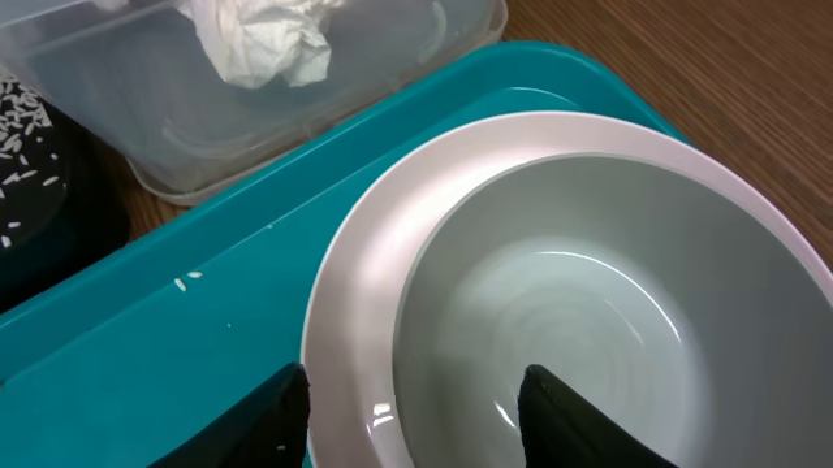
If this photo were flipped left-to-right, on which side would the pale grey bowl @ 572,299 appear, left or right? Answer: left
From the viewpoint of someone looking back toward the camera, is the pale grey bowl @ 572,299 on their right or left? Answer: left
